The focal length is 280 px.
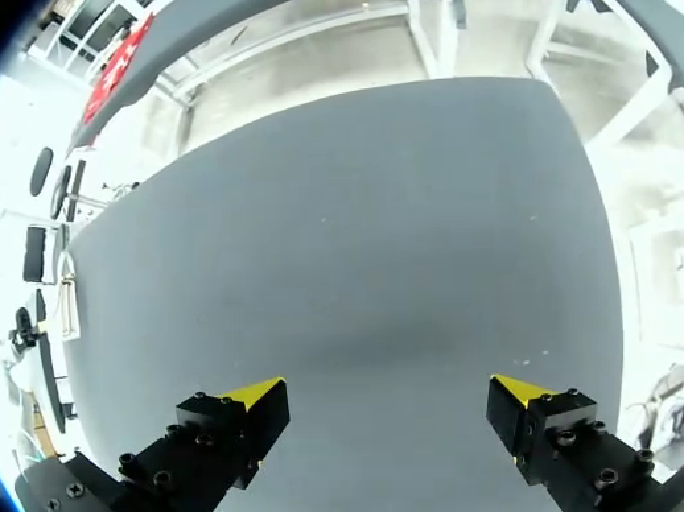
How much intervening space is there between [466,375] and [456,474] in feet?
0.358

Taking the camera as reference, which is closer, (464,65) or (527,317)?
(527,317)

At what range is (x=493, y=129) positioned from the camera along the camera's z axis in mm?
233

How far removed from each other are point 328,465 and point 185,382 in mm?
205

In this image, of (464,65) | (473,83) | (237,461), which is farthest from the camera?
(464,65)

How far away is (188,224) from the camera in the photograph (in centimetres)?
32.2

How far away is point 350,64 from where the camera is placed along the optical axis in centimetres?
120.3

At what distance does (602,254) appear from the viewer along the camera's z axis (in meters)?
0.182

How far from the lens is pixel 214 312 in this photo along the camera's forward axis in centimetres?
28.9

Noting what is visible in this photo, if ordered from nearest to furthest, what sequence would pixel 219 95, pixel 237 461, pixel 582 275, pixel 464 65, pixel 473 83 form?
1. pixel 237 461
2. pixel 582 275
3. pixel 473 83
4. pixel 464 65
5. pixel 219 95

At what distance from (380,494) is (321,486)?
2.58 inches

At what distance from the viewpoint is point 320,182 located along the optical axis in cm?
27.4

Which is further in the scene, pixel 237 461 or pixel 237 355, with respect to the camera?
pixel 237 355

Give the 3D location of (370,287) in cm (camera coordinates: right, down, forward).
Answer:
(2.5, 2.7, 24.4)

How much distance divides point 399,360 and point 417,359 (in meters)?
0.016

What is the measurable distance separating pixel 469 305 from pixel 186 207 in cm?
35.2

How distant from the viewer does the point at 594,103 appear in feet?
2.662

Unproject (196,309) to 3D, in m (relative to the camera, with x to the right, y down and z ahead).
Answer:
(-0.177, 0.059, 0.299)

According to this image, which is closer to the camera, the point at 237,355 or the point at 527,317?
the point at 527,317

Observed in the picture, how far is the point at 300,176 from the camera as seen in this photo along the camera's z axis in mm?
282

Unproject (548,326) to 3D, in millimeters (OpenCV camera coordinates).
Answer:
(181, 61, 192)

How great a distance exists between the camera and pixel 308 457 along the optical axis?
0.773 feet

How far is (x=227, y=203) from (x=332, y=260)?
15.0 centimetres
